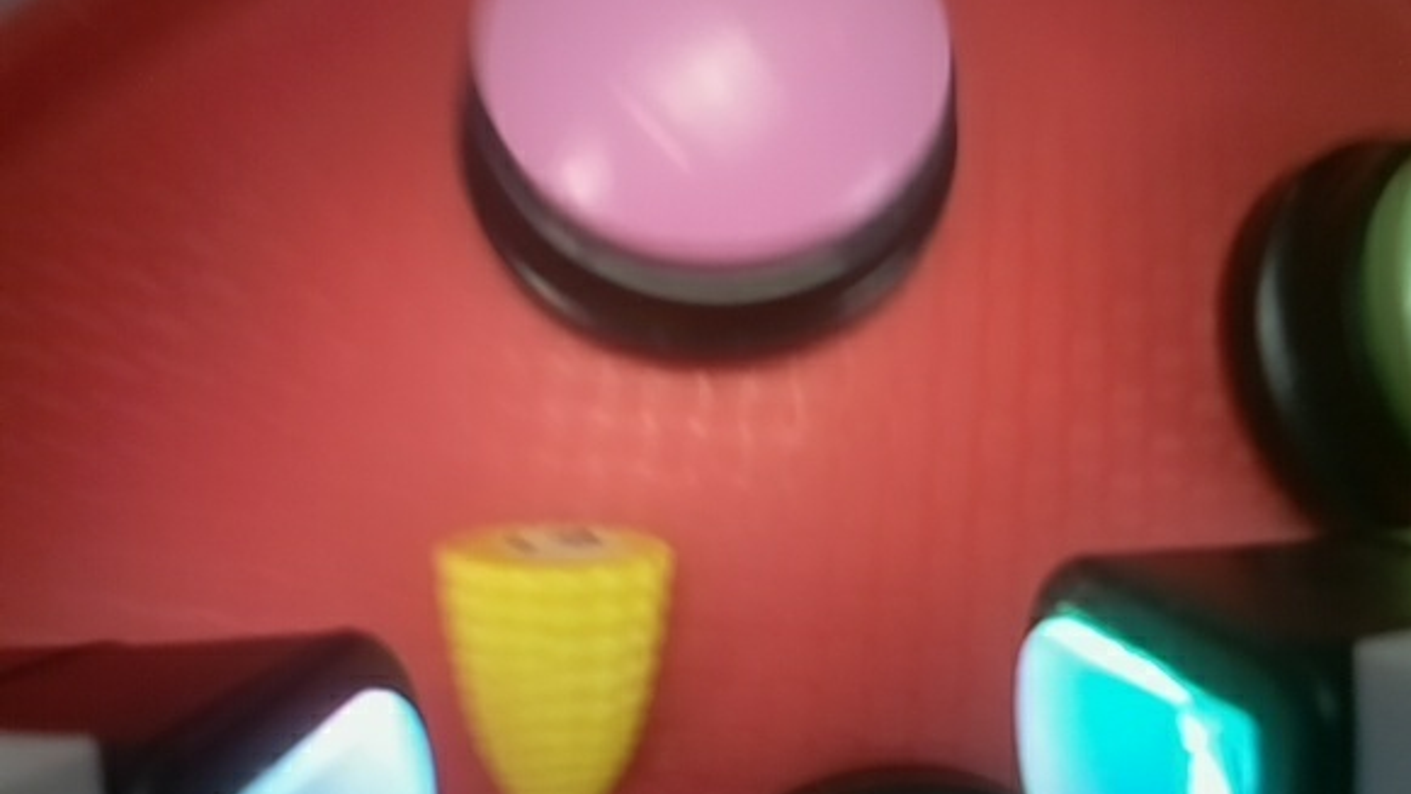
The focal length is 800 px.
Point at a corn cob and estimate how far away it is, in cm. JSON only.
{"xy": [557, 661], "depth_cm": 11.1}
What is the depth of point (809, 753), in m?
0.133
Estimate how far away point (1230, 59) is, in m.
0.164
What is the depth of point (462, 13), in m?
0.150
